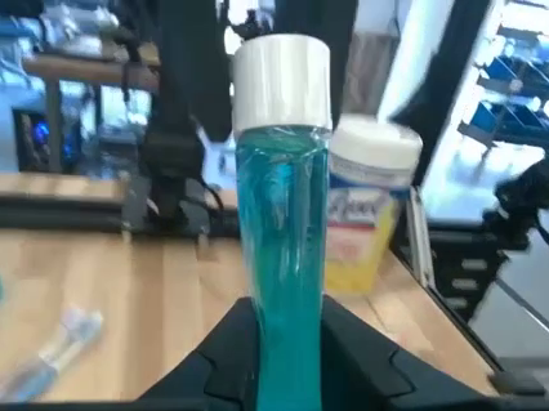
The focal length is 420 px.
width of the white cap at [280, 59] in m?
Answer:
approx. 0.021 m
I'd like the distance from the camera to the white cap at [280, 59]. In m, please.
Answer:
approx. 0.090 m
